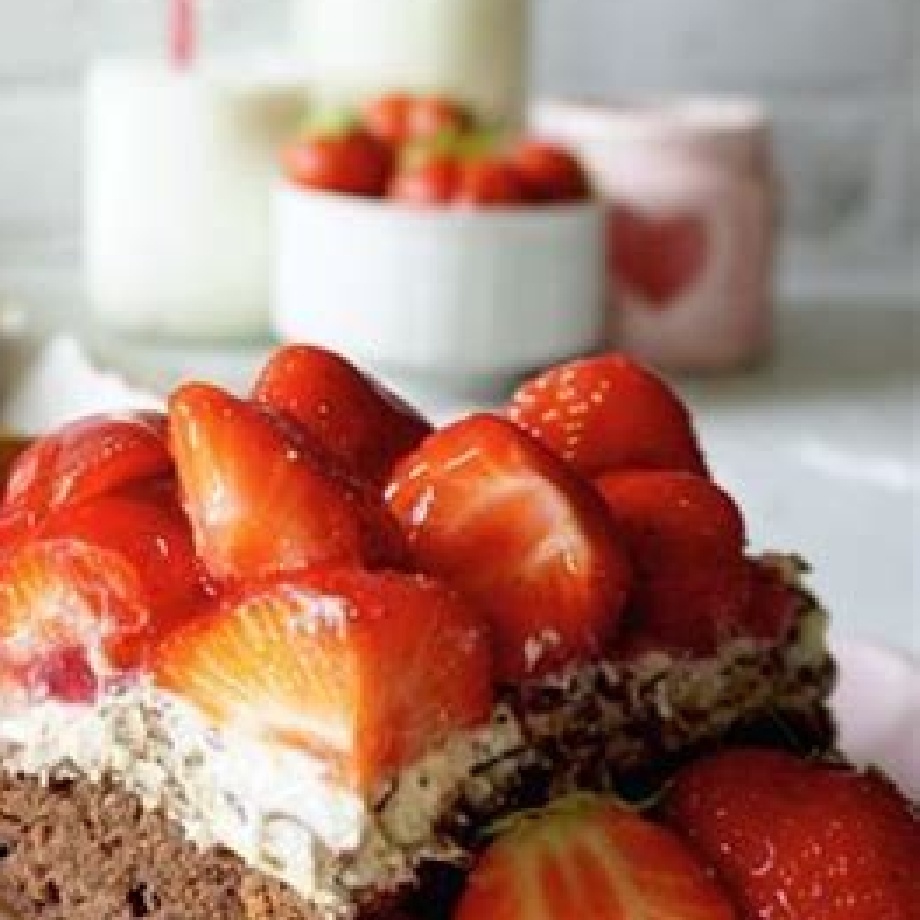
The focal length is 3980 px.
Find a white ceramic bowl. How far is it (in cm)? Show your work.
Pixel: (439, 281)
Endpoints: (274, 271), (603, 292)
Size in the image = √((603 − 274)² + (292 − 271)²) = 330 px
Real size ≈ 6.7 cm
Depth = focal length × real size ÷ size in the image = 3980 × 6.7 ÷ 330 = 80.8 cm
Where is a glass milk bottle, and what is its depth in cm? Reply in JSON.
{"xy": [190, 50], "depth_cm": 86.9}
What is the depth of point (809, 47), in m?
0.945
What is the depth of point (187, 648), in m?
0.486
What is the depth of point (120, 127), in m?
0.866
